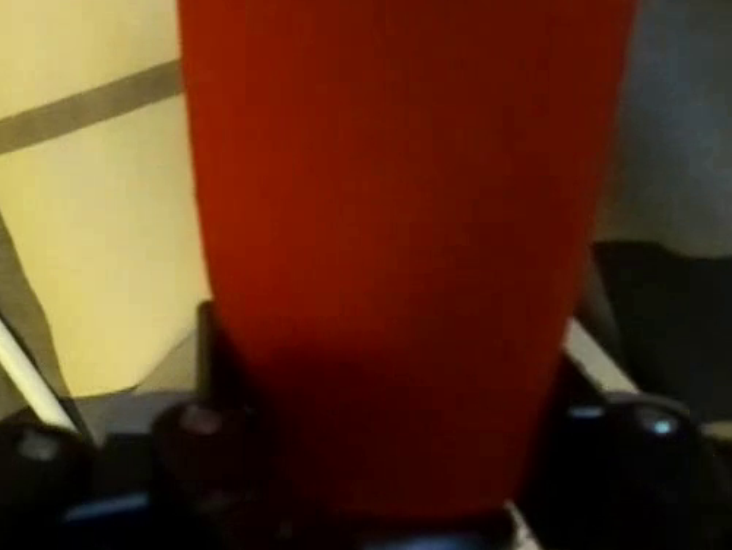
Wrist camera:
Which object lies further away from the lens, point (439, 464) or point (35, 433)? Answer: point (439, 464)
How far does the camera sit from point (466, 411)? Answer: 13.9 centimetres
Is it more than 50 centimetres from the camera to point (162, 62)? Answer: no
camera to point (409, 461) distance pls Answer: 14.1 centimetres
So how far away from us is point (434, 401) in this picture? Answer: 13.7 centimetres
Work out how far point (98, 395) is from the camera's viewpoint. Answer: 30.6 centimetres
Estimate the real-world distance between point (35, 433) and point (409, 461). Answer: 5.0 centimetres
